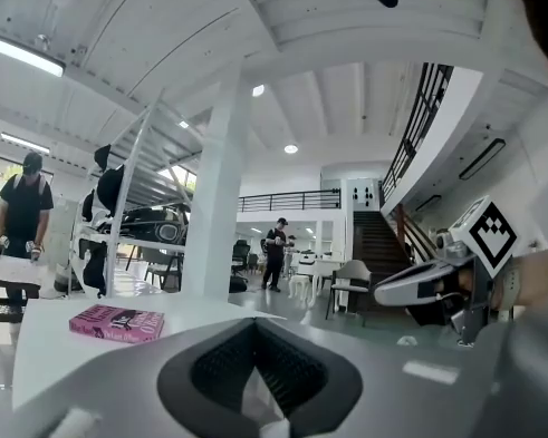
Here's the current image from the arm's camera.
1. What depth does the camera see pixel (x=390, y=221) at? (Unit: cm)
554.8 centimetres
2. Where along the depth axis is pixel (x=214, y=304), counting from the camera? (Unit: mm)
733 millimetres
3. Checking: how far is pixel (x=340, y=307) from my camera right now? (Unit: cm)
238.2 centimetres
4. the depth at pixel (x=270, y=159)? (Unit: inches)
308.4 inches
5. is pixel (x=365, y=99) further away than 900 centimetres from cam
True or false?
false
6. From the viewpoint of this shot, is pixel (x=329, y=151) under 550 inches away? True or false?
true
